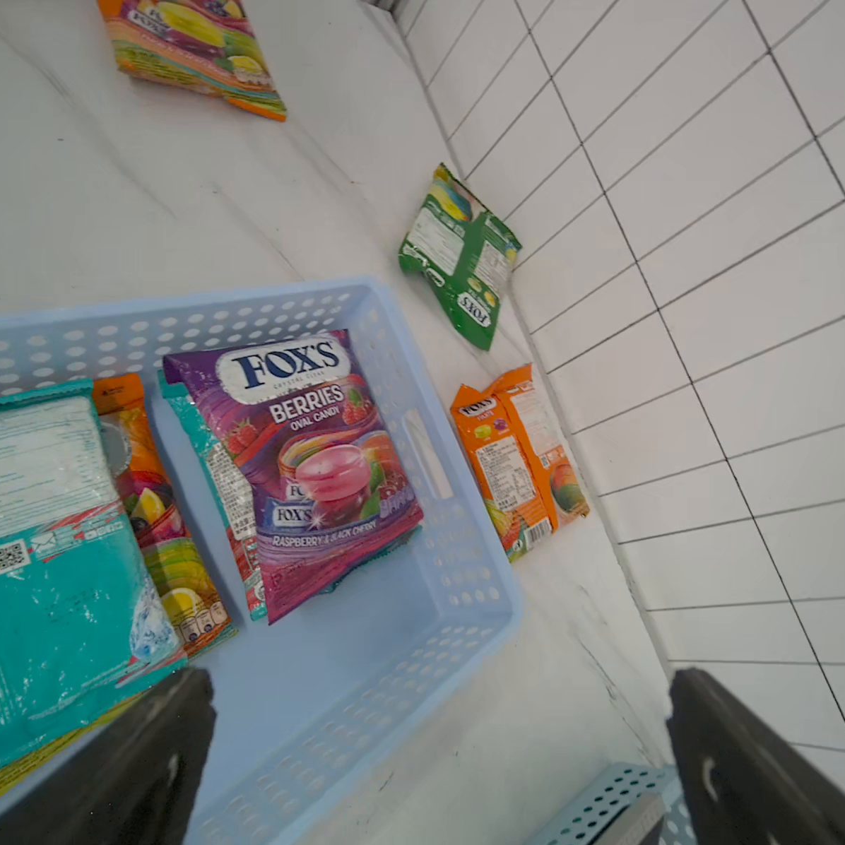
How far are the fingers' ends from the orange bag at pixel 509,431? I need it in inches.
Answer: Roughly 14.8 inches
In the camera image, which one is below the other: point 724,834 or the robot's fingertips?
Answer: Point 724,834
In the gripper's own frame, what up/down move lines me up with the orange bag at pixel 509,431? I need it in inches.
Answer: 4.9 inches down
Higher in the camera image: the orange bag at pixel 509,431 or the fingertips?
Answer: The orange bag at pixel 509,431
